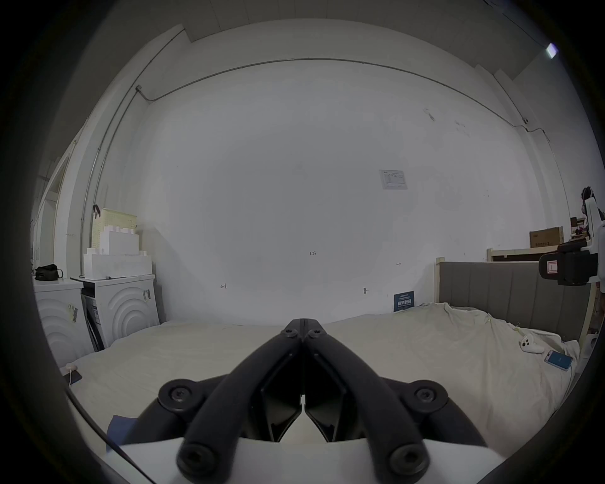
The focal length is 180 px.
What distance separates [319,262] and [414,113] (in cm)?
177.1

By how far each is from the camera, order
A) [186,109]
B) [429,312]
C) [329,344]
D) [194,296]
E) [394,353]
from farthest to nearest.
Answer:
[186,109]
[194,296]
[429,312]
[394,353]
[329,344]

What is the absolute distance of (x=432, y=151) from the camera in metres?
1.228

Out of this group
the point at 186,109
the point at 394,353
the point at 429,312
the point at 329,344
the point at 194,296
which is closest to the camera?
the point at 329,344

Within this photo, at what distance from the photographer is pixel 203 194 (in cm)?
122.4

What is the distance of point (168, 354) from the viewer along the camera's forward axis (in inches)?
21.93

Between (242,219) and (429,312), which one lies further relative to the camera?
(242,219)

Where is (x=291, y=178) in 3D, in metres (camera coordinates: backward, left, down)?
(-1.219, 0.081, -0.454)

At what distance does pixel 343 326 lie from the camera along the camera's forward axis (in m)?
0.973

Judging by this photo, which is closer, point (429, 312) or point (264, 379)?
point (264, 379)

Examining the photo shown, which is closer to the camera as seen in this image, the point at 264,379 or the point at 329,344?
the point at 264,379

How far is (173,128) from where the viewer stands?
1.294 meters

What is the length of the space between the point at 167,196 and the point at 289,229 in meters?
1.134

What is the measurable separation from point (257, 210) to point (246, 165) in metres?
0.373

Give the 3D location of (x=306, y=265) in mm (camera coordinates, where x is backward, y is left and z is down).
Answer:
(-1169, -22, 151)

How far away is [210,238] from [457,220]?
6.672 ft

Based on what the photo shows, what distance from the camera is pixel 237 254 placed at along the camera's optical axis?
3.881 ft

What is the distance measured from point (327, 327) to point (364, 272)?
17.58 inches

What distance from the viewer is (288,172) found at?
1.224 metres

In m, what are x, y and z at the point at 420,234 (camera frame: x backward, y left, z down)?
(-1.173, -0.893, -0.063)

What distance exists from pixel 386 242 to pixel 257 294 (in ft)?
3.147

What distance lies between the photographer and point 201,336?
822mm

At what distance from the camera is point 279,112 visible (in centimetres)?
127.0
